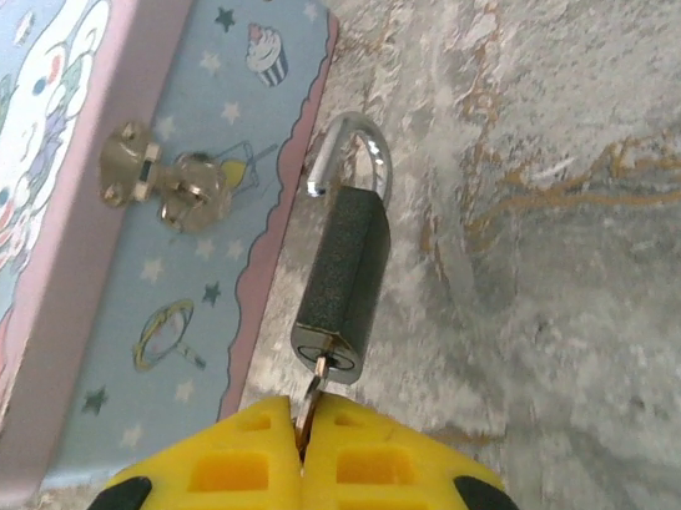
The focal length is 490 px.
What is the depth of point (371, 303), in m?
0.089
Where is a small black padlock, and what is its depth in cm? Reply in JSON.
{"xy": [333, 326], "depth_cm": 8.1}
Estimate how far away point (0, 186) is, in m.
0.142
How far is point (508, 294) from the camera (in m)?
0.116
